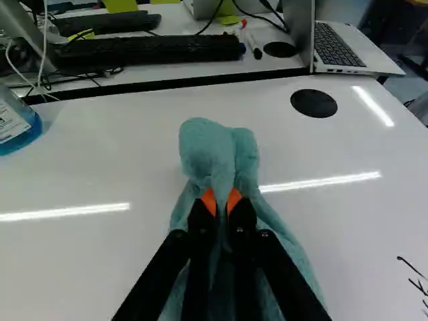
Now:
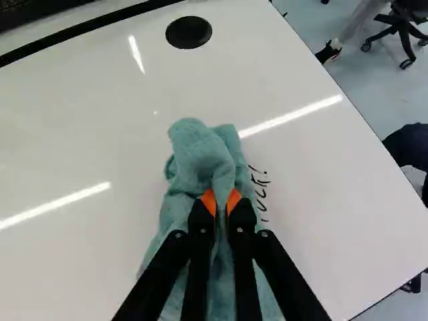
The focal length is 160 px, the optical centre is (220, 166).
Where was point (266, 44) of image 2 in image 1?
[395, 130]
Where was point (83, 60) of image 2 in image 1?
[213, 105]
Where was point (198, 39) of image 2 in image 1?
[324, 111]
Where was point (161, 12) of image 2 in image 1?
[287, 81]
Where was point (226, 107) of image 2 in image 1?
[367, 186]
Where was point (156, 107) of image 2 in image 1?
[287, 167]
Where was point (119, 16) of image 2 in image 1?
[246, 76]
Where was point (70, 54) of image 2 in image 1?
[200, 97]
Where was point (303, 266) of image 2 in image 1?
out of view
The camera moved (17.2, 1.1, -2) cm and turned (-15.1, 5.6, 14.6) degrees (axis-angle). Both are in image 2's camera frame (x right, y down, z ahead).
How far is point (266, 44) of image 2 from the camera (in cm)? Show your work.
In image 1: (395, 130)
Lens distortion: too large to triangulate
Depth by eye ≈ 29.4 cm
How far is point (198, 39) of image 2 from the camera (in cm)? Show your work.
In image 1: (324, 111)
Lens distortion: small
With the camera's turn undone = (324, 111) rotated by (15.1, -5.6, -14.6) degrees = (293, 36)
Shift in x = 293 - 198 = 95 px
Pixels from centre = 293 - 220 = 73 px
Depth = (focal length × move right - pixels from centre × move ahead) / shift = (160 × 17.2 - 73 × (-2)) / 95 = (2752 - (-146)) / 95 = 2898 / 95 = 30.5 cm
